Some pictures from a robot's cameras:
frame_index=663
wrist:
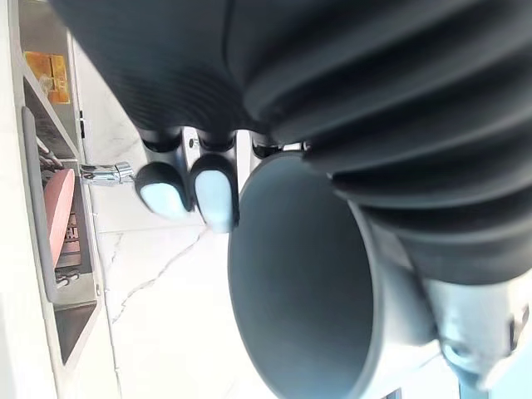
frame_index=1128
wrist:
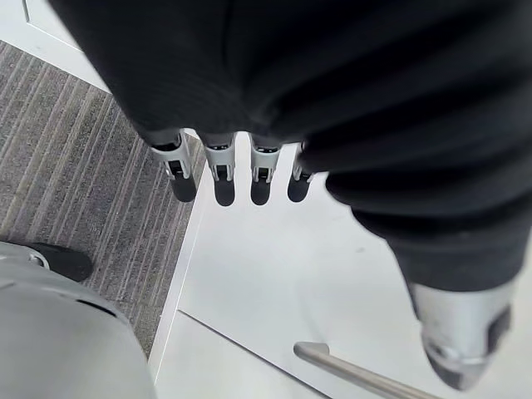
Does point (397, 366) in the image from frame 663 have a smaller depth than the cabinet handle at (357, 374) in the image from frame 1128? yes
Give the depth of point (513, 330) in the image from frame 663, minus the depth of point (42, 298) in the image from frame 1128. -2.6 inches
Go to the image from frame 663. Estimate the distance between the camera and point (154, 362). roughly 27.1 inches
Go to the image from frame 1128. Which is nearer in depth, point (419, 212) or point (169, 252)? point (419, 212)
